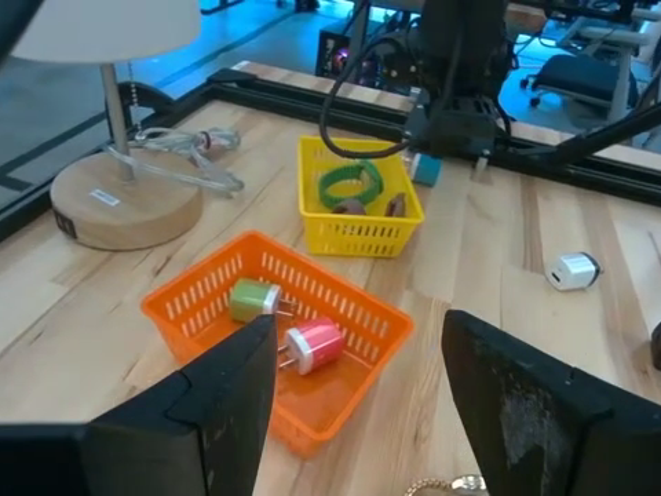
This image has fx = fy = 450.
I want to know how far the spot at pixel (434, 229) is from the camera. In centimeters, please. 49.4 cm or so.
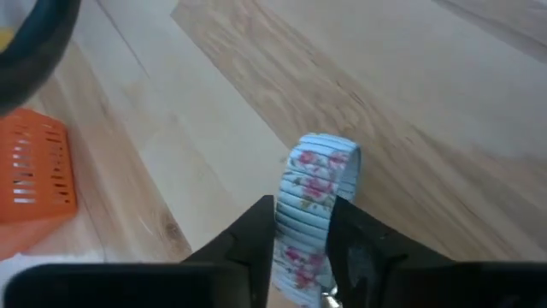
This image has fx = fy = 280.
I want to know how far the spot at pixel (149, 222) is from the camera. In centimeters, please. 19.1 cm or so.
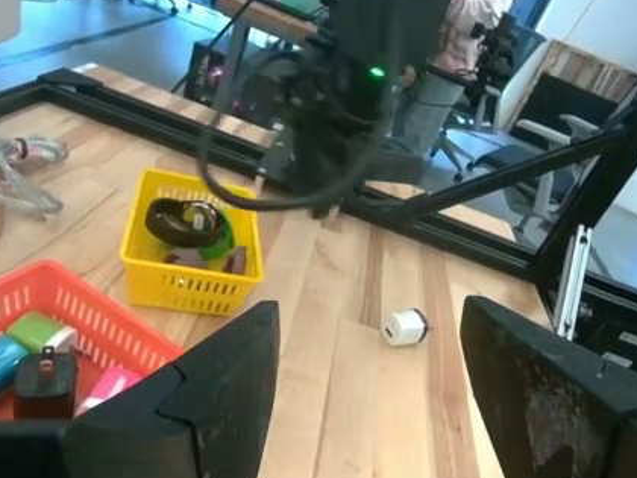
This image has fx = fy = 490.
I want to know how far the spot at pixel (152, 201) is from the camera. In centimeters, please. 48.0 cm or so.
